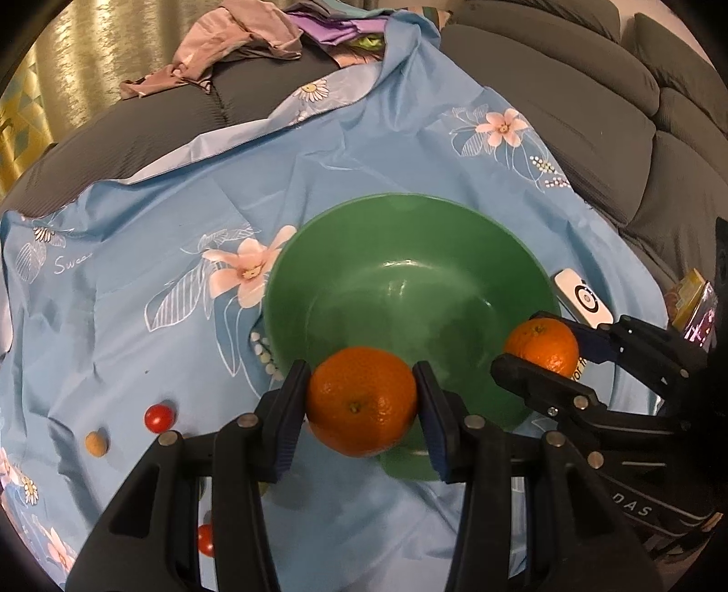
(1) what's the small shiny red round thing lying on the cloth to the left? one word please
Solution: tomato
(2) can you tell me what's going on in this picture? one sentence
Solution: two black grippers each hold an orange fruit near a green bowl on a blue floral cloth, with a grey sofa behind.
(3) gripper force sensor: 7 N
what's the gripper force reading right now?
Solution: 7 N
(4) From where this photo was taken, how far away is the spot at pixel [553, 342]? [centimetres] Tell me briefly.
Solution: I'd estimate 10.8 cm.
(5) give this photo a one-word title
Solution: oranges
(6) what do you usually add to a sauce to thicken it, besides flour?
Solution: cornstarch
